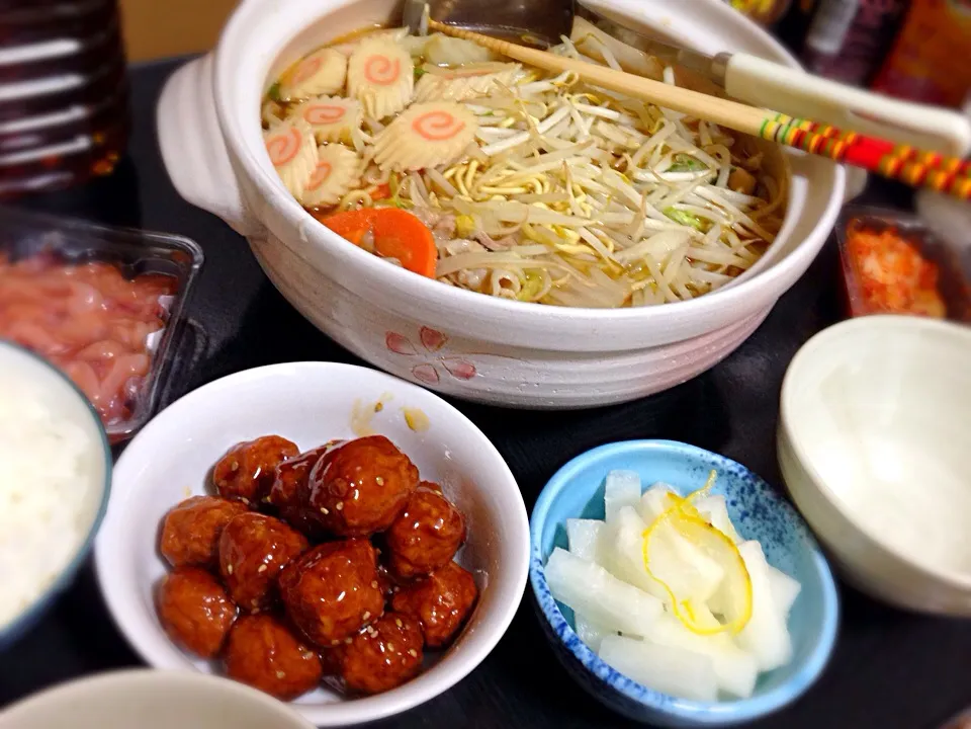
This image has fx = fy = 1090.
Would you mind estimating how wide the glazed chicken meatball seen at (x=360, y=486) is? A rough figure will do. 1 inch
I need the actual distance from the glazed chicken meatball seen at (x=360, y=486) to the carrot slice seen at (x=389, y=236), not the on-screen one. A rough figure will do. 4 inches
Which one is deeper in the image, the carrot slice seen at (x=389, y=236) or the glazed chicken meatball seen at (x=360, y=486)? the carrot slice
